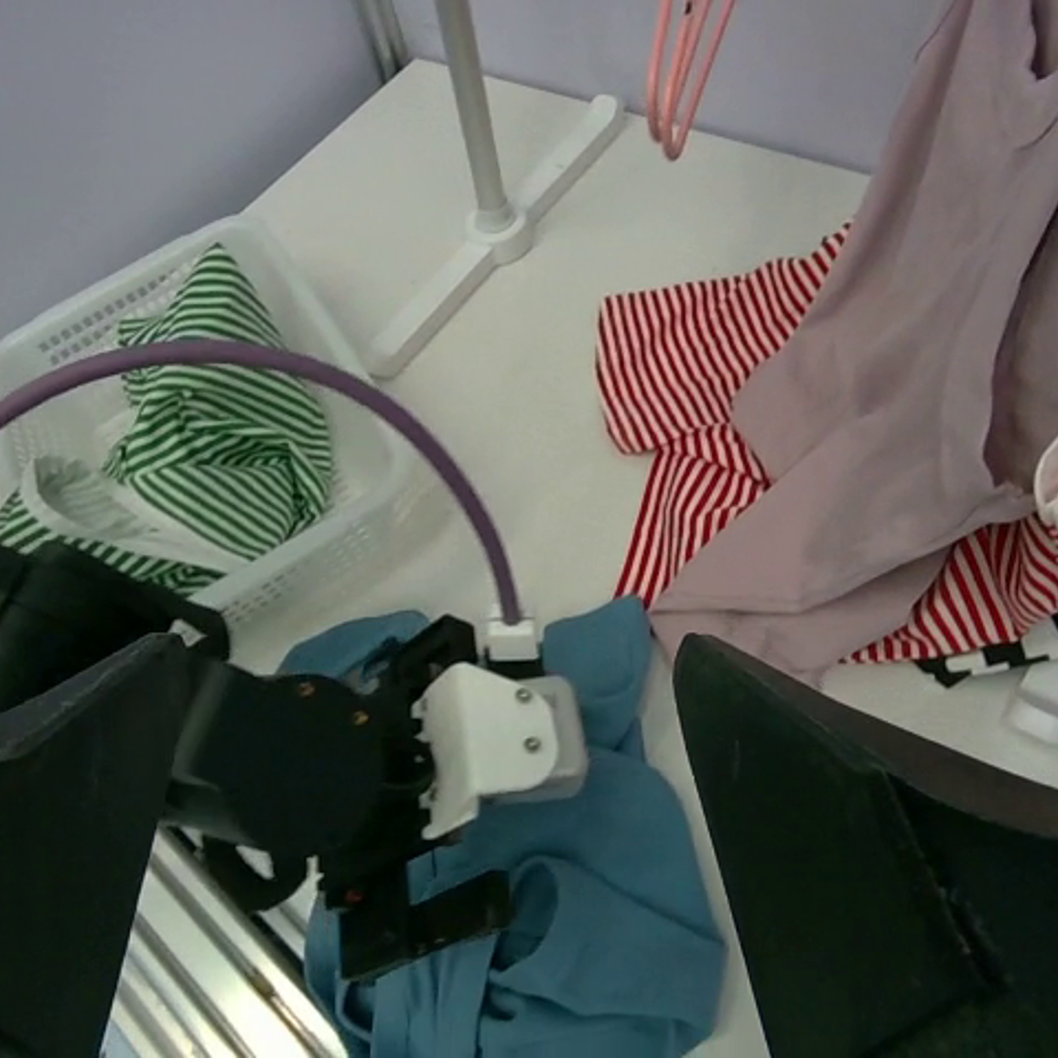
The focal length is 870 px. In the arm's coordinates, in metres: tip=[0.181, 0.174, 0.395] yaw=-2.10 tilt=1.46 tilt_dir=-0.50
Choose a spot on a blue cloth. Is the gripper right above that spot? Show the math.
Blue cloth: pixel (602, 968)
Going straight down, the gripper lands at: (610, 945)
Error right in the image ≈ -0.004 m
Error up in the image ≈ -0.011 m
Image right, in the arm's axes = (cos(yaw), sin(yaw)) = (cos(-2.10), sin(-2.10)) = (-0.505, -0.863)
Image up, in the arm's axes = (-sin(yaw), cos(yaw)) = (0.863, -0.505)
Move = error right × image right + error up × image up = -0.004 × (-0.505, -0.863) + (-0.011) × (0.863, -0.505) = (-0.007, 0.009) m
Target = tip + move = (0.181, 0.174) + (-0.007, 0.009) = (0.174, 0.183) m
Length of the move = √((-0.007)² + 0.009²) = 0.011 m
Lined up (within 0.02 m)? 0.011 < 0.02, so yes
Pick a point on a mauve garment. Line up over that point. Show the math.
Mauve garment: pixel (858, 519)
Going straight down, the gripper lands at: (610, 945)
Error right in the image ≈ 0.161 m
Error up in the image ≈ 0.198 m
Image right, in the arm's axes = (cos(yaw), sin(yaw)) = (cos(-2.10), sin(-2.10)) = (-0.505, -0.863)
Image up, in the arm's axes = (-sin(yaw), cos(yaw)) = (0.863, -0.505)
Move = error right × image right + error up × image up = 0.161 × (-0.505, -0.863) + 0.198 × (0.863, -0.505) = (0.090, -0.239) m
Target = tip + move = (0.181, 0.174) + (0.090, -0.239) = (0.271, -0.065) m
Length of the move = √(0.090² + (-0.239)²) = 0.255 m
Lined up before the move (within 0.02 m)? 0.255 ≥ 0.02, so no
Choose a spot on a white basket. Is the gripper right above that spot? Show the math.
White basket: pixel (329, 549)
Going straight down, the gripper lands at: (610, 945)
Error right in the image ≈ -0.145 m
Error up in the image ≈ 0.230 m
Image right, in the arm's axes = (cos(yaw), sin(yaw)) = (cos(-2.10), sin(-2.10)) = (-0.505, -0.863)
Image up, in the arm's axes = (-sin(yaw), cos(yaw)) = (0.863, -0.505)
Move = error right × image right + error up × image up = -0.145 × (-0.505, -0.863) + 0.230 × (0.863, -0.505) = (0.272, 0.009) m
Target = tip + move = (0.181, 0.174) + (0.272, 0.009) = (0.453, 0.183) m
Length of the move = √(0.272² + 0.009²) = 0.272 m
Lined up (within 0.02 m)? 0.272 ≥ 0.02, so no
